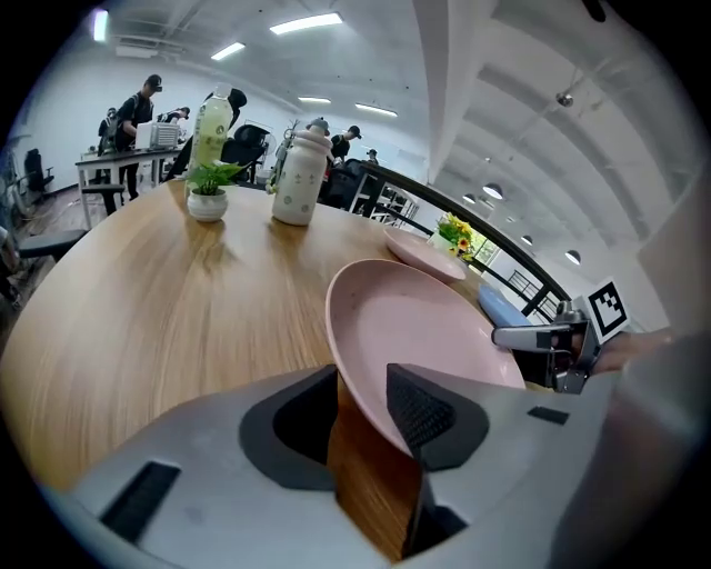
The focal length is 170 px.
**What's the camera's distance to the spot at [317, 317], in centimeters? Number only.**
15.1

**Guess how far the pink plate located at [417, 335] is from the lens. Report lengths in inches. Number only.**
7.0

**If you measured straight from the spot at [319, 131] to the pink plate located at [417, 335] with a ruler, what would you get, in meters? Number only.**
0.341

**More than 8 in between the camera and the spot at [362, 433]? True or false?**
False.

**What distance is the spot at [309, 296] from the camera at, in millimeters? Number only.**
170

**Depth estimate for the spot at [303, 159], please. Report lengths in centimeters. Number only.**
22.7

